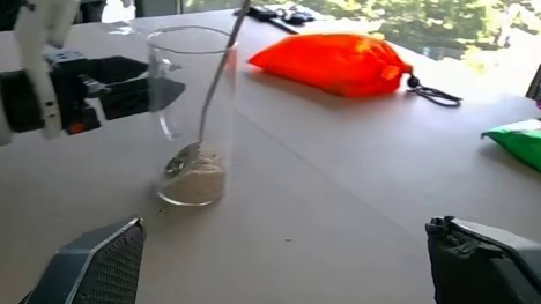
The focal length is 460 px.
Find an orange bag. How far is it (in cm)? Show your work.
Location: (347, 65)
Endpoints: (254, 65), (409, 65)
Size in the image = 409 - 254 = 155 px
Actual size ≈ 20.2 cm
Distance = focal length × actual size / size in the image = 460 × 20.2 / 155 = 59.9 cm
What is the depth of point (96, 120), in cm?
35.9
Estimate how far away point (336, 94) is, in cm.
58.9
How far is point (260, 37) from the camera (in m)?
0.746
